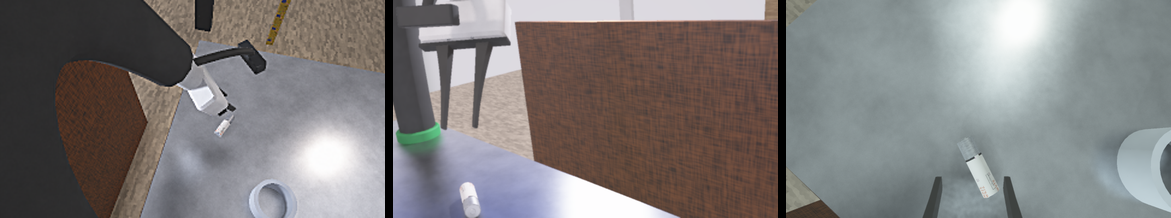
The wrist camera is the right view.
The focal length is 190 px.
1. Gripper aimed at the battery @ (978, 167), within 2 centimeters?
Nope.
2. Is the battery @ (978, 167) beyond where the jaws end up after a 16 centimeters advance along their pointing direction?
Nope.
